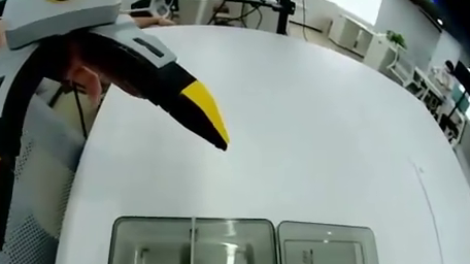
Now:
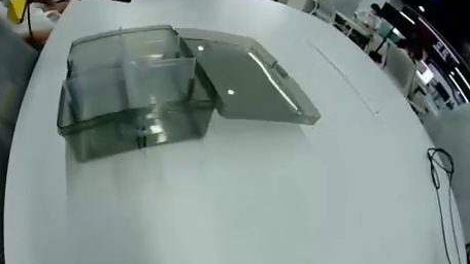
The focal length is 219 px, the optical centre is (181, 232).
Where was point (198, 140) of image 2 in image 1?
out of view
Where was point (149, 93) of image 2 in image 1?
out of view
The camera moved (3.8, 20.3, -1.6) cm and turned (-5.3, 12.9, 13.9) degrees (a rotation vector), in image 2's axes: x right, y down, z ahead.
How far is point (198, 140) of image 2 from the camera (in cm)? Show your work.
Match in image 1: out of view, so can't triangulate
Depth by eye ≈ 17.6 cm
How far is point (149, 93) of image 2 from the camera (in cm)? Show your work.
Match in image 1: out of view, so can't triangulate
Depth by eye ≈ 18.7 cm
